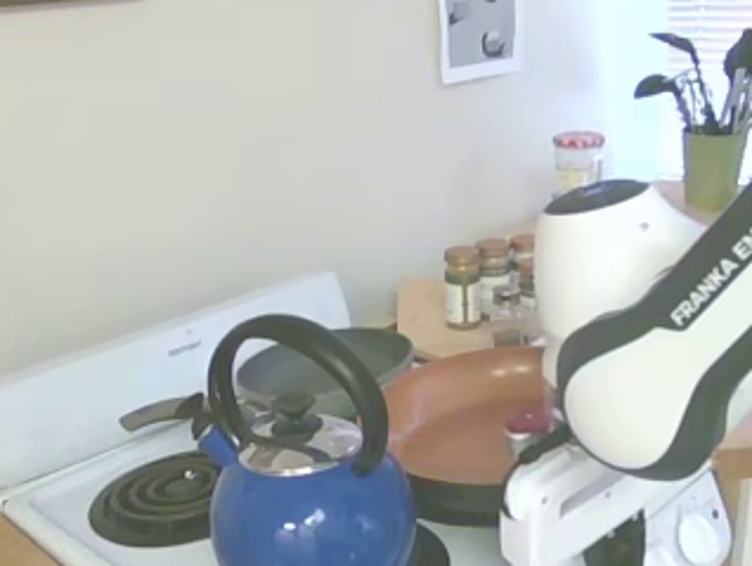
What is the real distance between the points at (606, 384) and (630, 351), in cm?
2.3
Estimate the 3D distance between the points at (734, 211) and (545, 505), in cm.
27.0
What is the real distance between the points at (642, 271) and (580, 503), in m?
0.177
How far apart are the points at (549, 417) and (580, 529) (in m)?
0.082
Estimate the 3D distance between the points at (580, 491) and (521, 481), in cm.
5.1
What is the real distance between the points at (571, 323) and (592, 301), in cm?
2.2
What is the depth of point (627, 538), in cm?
71.4
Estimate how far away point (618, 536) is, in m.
0.706
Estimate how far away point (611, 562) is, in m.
0.710
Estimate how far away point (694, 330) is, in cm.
45.5
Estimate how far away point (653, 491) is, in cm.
70.3
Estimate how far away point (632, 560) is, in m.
0.726
